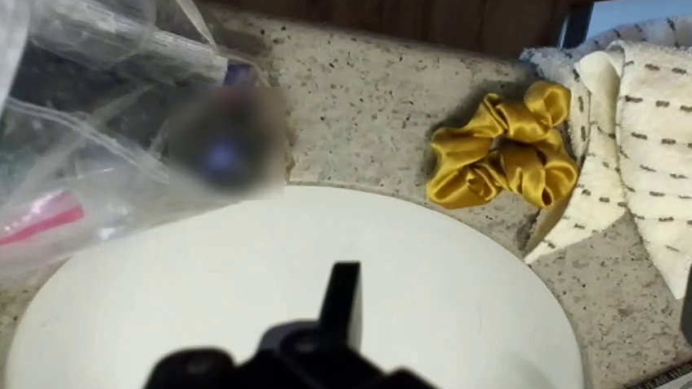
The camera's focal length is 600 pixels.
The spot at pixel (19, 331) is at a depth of 41 centimeters.
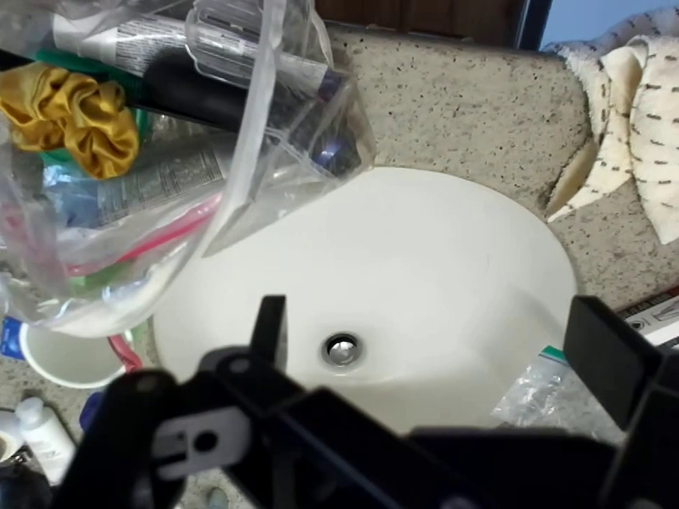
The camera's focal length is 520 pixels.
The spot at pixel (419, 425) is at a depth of 61 centimeters.
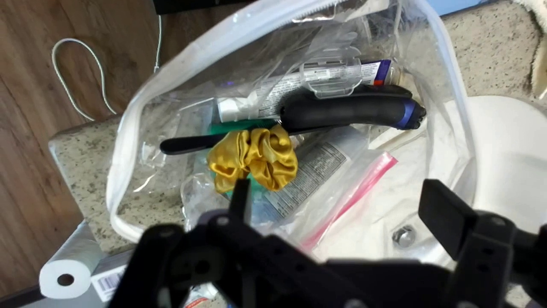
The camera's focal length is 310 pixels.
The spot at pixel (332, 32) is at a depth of 24 centimeters.
